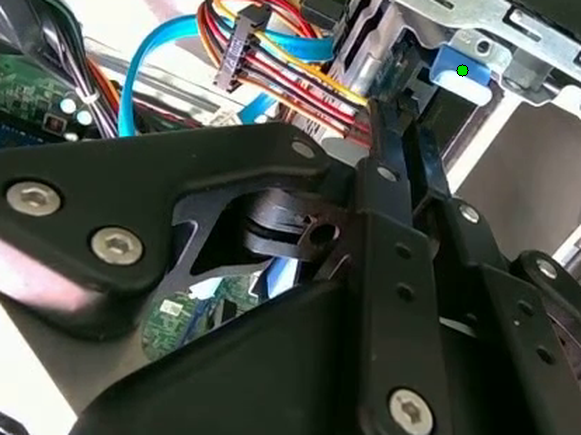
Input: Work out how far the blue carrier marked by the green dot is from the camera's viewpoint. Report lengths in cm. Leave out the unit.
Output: 14.2
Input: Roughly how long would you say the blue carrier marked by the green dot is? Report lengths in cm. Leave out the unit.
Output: 1.7
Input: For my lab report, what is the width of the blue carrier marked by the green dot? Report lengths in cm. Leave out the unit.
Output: 1.1
